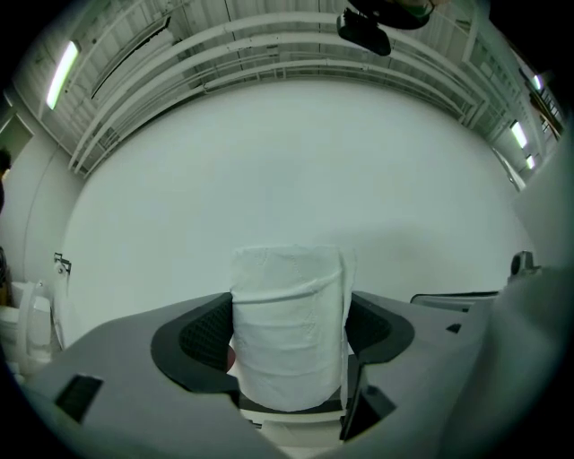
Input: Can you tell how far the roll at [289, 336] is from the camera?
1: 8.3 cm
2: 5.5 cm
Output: 1
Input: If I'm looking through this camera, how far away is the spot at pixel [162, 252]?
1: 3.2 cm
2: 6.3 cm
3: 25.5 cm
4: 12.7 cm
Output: 3
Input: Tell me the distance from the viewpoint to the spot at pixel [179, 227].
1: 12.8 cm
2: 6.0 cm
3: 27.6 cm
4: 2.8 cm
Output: 3
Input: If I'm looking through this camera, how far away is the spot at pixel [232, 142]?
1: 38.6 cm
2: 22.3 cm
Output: 1
